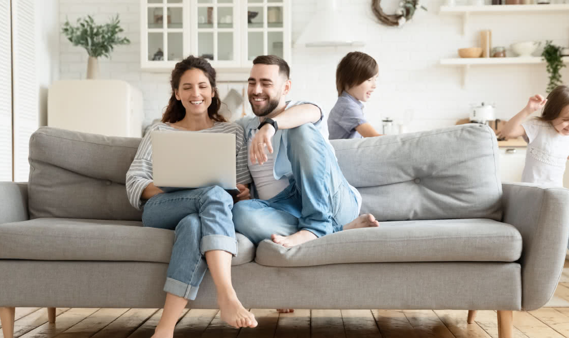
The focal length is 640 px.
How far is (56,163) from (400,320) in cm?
154

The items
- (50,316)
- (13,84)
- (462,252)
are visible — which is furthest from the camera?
(13,84)

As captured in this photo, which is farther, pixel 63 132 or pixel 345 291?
pixel 63 132

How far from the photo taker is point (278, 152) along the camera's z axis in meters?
2.33

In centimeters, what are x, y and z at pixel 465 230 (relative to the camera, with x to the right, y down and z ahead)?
(59, 20, 208)

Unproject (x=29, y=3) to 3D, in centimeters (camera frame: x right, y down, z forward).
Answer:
(-189, -123, 476)

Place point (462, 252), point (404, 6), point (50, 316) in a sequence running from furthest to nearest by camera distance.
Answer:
point (404, 6) → point (50, 316) → point (462, 252)

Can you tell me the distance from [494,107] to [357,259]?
3.74 meters

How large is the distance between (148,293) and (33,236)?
1.39ft

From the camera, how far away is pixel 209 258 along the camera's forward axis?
2001 mm

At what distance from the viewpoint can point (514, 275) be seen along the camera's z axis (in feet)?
6.78

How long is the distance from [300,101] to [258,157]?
1.24 ft

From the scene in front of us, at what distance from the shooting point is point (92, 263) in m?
2.11

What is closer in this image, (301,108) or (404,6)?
(301,108)

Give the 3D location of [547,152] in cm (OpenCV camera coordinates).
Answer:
(120, -7, 293)

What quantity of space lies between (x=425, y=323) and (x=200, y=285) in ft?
3.28

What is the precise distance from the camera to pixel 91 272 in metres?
2.10

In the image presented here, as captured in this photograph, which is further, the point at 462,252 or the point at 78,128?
the point at 78,128

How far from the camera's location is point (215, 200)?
6.84 ft

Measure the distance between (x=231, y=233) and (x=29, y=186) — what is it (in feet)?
3.29

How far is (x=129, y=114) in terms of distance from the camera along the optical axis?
4.94m

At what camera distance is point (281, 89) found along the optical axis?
2.42 meters

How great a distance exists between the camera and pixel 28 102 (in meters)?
4.71
